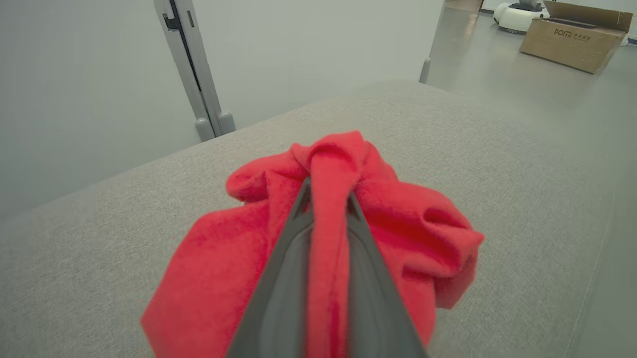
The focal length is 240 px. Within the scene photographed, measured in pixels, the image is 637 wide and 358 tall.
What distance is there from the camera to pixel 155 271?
0.713 feet

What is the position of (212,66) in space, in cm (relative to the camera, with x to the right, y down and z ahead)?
(-27.5, -27.3, 62.7)

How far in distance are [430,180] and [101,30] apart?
0.665 metres

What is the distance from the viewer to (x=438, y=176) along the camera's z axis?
32.4cm

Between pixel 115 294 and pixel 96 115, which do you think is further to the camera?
pixel 96 115

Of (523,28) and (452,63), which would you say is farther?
(523,28)

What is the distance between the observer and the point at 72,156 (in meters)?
0.537

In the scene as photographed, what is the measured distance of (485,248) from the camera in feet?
0.823

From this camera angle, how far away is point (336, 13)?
0.756 metres

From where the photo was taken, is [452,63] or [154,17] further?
[452,63]

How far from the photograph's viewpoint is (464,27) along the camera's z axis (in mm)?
2890

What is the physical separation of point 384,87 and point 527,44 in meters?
2.488

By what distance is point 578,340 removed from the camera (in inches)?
8.12

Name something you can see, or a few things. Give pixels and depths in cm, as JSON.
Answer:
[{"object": "cardboard box", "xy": [573, 40], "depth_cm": 180.4}]

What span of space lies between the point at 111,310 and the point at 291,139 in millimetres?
283

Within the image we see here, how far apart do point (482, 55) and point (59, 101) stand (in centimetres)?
273.4

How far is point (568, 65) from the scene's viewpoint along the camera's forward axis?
193.0cm

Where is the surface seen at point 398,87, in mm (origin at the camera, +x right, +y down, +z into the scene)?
(188, -195, 564)
